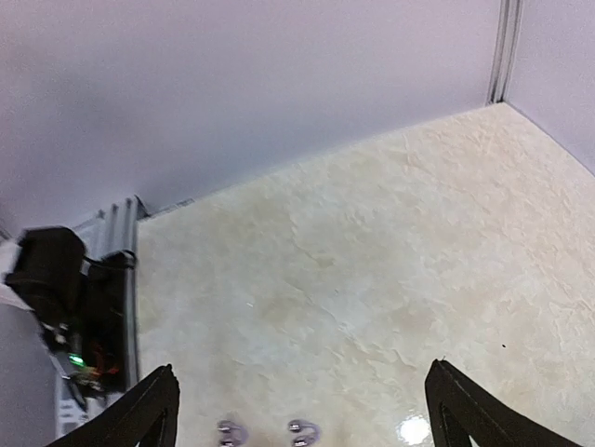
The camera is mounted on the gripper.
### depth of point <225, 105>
42.5 cm.

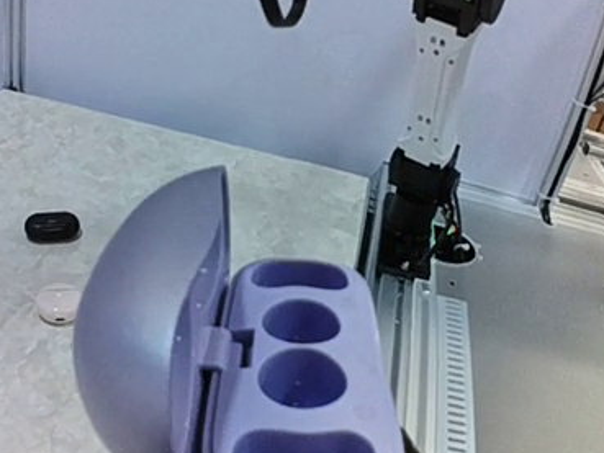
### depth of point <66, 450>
40.2 cm.

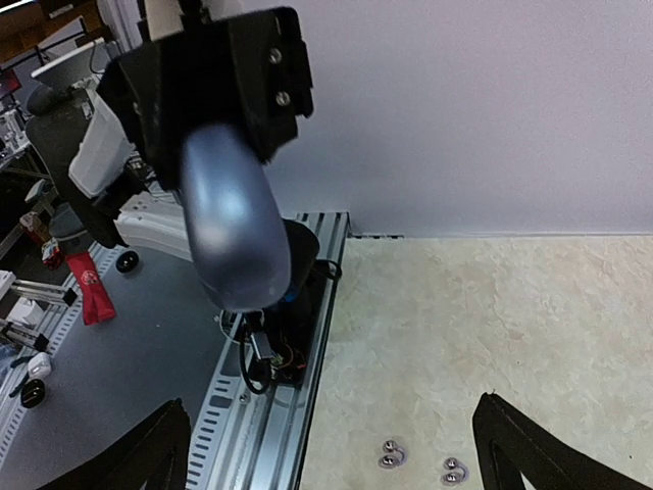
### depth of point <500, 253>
47.3 cm.

